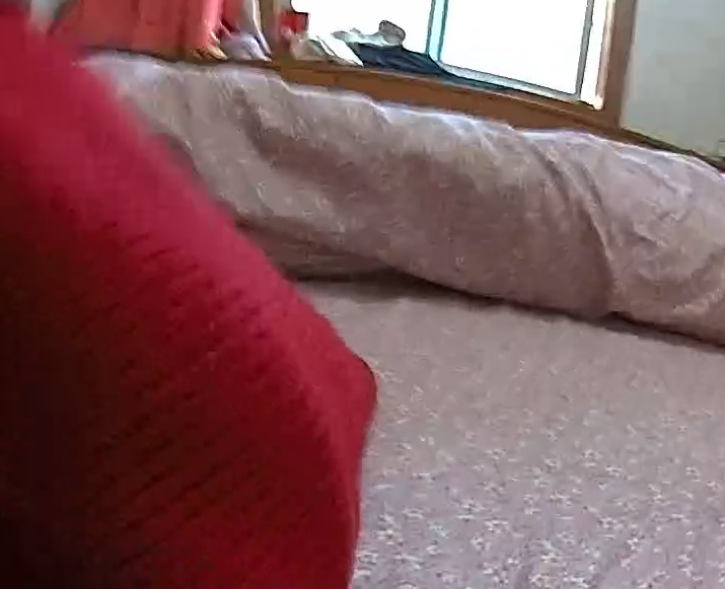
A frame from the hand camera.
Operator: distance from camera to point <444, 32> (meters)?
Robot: Approx. 2.638 meters
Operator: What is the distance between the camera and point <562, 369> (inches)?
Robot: Approx. 17.3 inches
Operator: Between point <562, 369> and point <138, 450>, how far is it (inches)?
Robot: Approx. 15.1 inches
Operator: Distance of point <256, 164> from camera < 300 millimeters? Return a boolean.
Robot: False
